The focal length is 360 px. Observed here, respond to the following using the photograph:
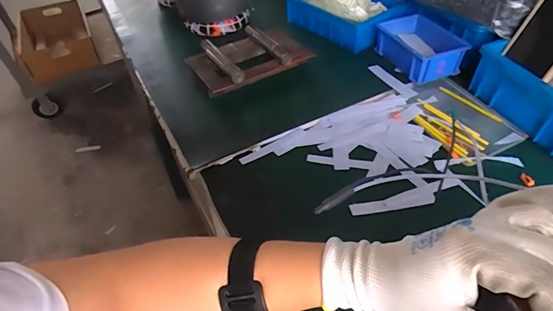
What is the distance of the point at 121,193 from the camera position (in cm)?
155.6

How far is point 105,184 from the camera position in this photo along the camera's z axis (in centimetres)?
154.9

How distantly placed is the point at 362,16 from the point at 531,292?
644 mm

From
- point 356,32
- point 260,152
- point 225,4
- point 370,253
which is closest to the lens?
point 370,253

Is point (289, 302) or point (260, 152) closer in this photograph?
point (289, 302)

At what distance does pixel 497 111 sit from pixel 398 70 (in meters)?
0.175

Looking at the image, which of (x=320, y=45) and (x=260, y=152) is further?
(x=320, y=45)

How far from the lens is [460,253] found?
7.73 inches

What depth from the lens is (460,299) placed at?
0.648 feet

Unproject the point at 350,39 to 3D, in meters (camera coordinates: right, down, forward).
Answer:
(0.142, -0.224, 0.700)

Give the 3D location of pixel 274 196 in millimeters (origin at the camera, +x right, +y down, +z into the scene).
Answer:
(-3, 57, 514)

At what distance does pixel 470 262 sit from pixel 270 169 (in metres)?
0.354

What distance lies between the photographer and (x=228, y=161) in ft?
1.728

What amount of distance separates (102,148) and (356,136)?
149.1cm

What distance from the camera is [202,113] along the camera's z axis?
58.8 centimetres

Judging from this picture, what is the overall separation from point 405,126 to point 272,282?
0.379 metres

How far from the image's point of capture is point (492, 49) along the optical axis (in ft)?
1.837

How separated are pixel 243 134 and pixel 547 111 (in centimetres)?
42.6

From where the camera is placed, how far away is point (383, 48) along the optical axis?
2.244 ft

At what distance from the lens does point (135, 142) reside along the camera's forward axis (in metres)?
1.543

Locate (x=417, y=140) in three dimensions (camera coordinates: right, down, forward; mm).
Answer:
(208, -22, 538)

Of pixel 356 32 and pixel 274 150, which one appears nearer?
pixel 274 150

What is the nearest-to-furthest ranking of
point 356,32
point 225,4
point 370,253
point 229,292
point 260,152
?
point 370,253 → point 229,292 → point 260,152 → point 356,32 → point 225,4
